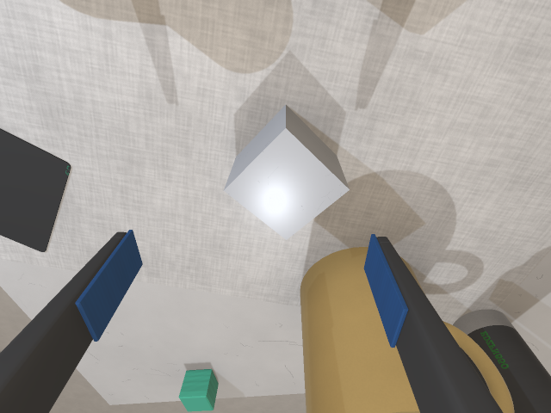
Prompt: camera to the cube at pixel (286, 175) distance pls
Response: The cube at pixel (286, 175) appears at a camera distance of 13.7cm.

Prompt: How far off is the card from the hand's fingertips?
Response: Distance from the claw tips to the card is estimated at 17.1cm.

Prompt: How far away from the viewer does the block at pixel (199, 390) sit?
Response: Along the camera's viewing axis, the block at pixel (199, 390) is 28.3cm out.

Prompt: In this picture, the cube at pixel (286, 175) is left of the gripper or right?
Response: In the photo, the cube at pixel (286, 175) is found to the right of the gripper.

